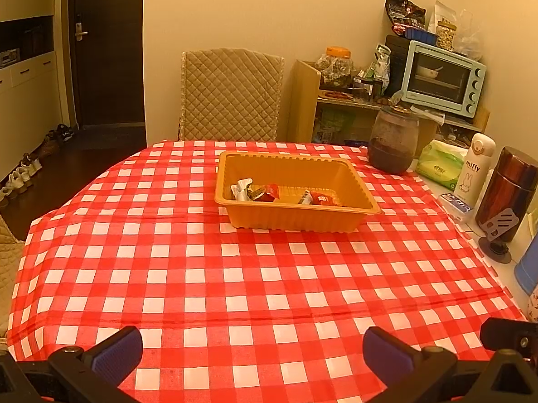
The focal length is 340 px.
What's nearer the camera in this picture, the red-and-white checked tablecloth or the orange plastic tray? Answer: red-and-white checked tablecloth
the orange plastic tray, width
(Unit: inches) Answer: 10.8
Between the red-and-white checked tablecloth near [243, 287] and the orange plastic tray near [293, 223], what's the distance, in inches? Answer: 6.2
